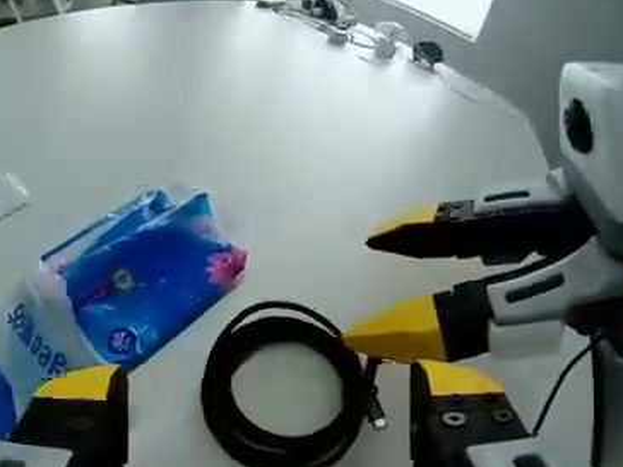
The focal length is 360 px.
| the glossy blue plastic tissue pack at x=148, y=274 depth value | 22cm |
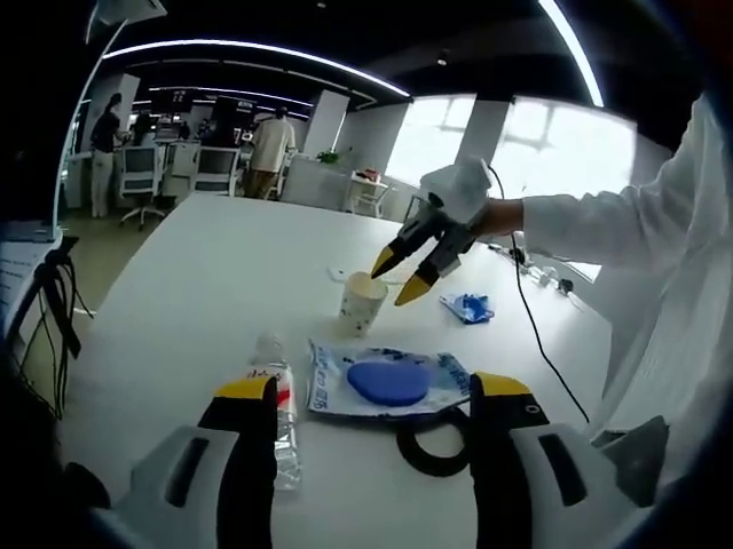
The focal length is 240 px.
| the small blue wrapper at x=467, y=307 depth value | 55cm |
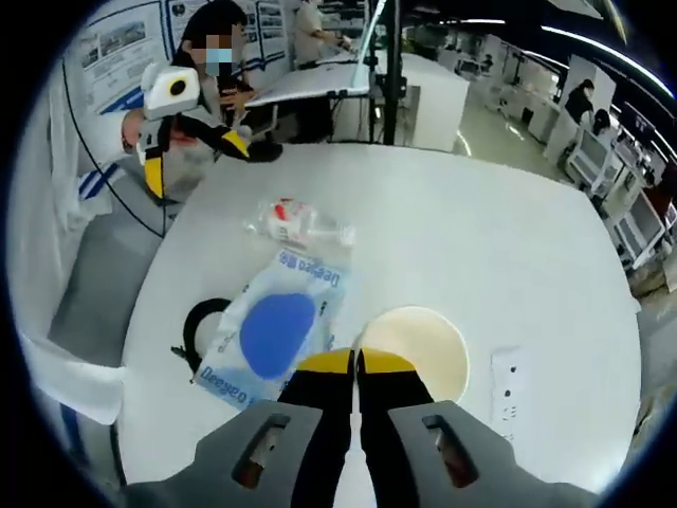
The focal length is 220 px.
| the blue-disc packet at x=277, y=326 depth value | 23cm |
